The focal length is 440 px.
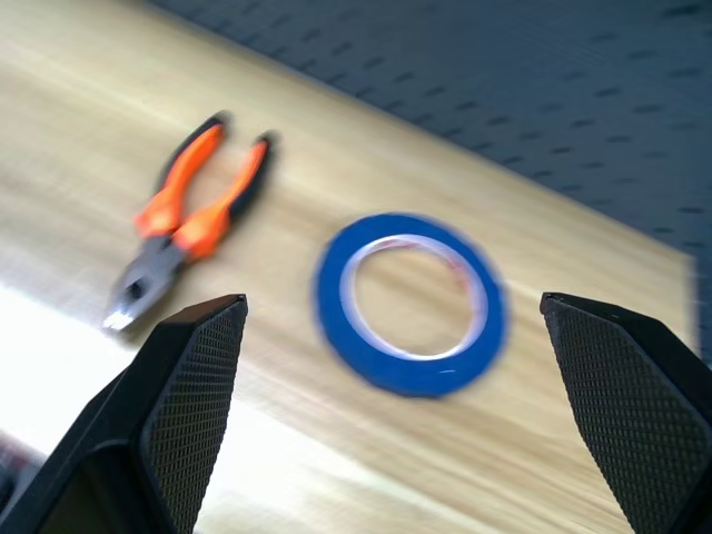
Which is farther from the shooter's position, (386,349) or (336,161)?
(336,161)

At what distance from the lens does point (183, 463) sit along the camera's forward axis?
0.222 ft

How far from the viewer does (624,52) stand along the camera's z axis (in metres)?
0.243

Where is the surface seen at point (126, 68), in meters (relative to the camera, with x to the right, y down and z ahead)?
(-0.158, -0.140, 0.306)

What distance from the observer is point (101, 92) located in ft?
0.950

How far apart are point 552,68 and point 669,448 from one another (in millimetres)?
256

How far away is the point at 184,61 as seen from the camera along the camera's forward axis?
32.2 centimetres

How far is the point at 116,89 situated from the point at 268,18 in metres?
0.115

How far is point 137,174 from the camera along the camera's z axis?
0.263m

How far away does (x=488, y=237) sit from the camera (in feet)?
0.999

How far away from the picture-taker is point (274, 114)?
12.45 inches

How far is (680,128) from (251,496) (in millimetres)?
311

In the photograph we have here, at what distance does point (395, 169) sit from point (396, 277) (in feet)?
0.296

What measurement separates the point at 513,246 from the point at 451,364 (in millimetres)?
109

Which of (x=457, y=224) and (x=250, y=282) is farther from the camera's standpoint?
(x=457, y=224)

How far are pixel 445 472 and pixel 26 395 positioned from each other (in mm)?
197

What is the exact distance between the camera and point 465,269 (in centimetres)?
28.1

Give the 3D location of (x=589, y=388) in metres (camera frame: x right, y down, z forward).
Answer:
(0.046, 0.024, 0.084)

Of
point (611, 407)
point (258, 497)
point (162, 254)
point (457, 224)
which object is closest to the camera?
point (611, 407)

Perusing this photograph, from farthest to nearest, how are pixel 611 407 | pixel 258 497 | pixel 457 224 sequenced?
pixel 457 224 → pixel 258 497 → pixel 611 407

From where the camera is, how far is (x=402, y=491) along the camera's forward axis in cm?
20.7

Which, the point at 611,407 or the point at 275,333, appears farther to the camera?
the point at 275,333

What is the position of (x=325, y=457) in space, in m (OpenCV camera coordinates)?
(-0.012, 0.090, 0.207)
